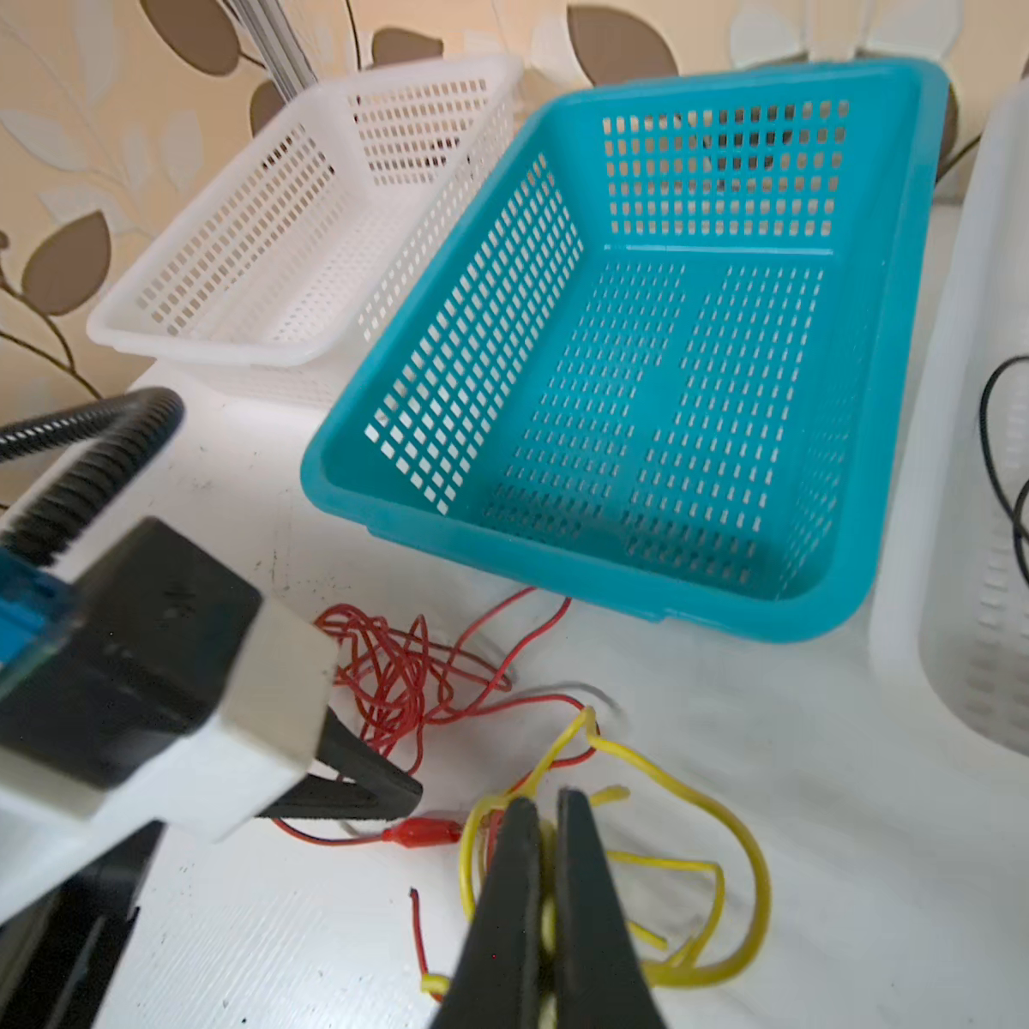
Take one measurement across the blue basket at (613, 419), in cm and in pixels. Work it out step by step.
Actual size ~ 25.8 cm
Opposite edges: (417, 284), (905, 360)
Size in the image = sqrt((905 - 417)**2 + (360 - 284)**2) = 494 px
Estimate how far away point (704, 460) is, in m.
0.35
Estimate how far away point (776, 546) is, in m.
0.31
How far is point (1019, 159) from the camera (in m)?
0.29
